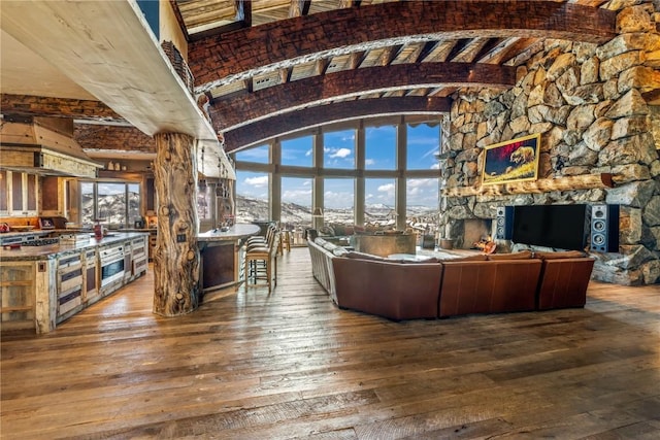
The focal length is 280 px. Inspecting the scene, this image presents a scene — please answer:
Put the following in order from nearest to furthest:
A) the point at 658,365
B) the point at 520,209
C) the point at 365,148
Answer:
the point at 658,365 → the point at 520,209 → the point at 365,148

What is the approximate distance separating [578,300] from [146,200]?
367 inches

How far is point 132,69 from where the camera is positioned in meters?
2.00

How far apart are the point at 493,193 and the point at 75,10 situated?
8.41 meters

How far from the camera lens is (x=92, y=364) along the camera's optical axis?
243 cm

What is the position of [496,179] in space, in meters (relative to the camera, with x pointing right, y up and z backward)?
(4.45, 1.07, -7.56)

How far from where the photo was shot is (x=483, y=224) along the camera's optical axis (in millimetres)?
9305

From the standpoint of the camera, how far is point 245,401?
198 centimetres

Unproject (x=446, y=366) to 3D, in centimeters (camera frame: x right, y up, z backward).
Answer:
(100, -126, -244)

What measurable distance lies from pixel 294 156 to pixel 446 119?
5.42 m

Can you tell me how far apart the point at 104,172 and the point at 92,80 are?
6304mm

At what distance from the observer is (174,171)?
3598mm

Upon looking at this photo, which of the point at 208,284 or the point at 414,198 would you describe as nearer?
the point at 208,284

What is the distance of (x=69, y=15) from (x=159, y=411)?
237cm

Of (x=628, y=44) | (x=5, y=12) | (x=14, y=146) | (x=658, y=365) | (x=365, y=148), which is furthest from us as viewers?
(x=365, y=148)

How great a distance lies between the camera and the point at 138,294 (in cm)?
446

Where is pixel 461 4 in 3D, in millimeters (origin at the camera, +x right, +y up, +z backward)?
(1839, 3015, -3957)

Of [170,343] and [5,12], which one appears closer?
[5,12]

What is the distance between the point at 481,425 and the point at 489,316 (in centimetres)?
218

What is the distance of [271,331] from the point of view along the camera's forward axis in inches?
124

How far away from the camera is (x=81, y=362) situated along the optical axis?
8.09ft

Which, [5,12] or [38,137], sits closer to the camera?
[5,12]

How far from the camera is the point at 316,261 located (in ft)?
16.8
